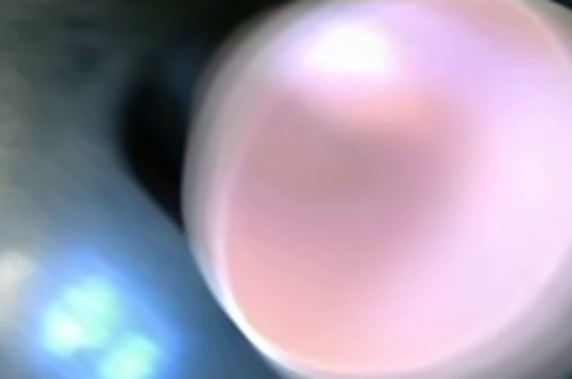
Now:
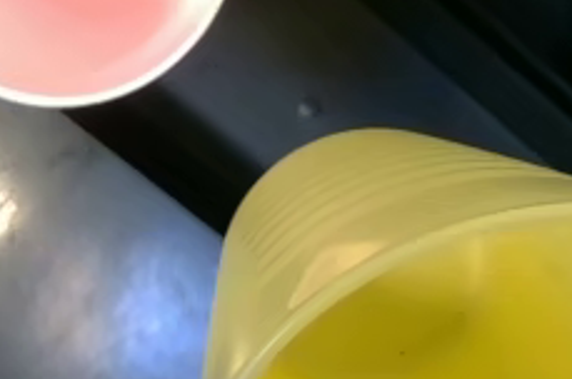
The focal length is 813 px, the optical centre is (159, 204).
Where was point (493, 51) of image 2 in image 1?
out of view
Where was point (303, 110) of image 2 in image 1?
hidden
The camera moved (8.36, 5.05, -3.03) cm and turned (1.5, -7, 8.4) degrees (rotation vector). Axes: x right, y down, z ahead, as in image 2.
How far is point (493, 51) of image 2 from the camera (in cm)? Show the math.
In image 1: out of view, so can't triangulate
Depth by eye: about 24.7 cm
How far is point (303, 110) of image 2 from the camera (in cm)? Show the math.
In image 1: hidden, so can't triangulate
Depth by eye: about 25.2 cm
